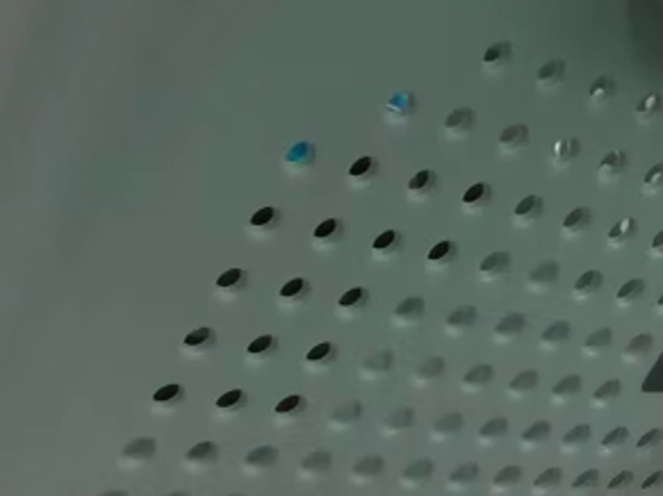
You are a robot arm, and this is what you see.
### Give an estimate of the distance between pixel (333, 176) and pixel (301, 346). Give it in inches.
1.2 inches

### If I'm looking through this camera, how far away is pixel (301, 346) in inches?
7.7 inches

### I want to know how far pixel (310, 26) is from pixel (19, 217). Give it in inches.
1.6 inches

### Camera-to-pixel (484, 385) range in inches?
8.6 inches

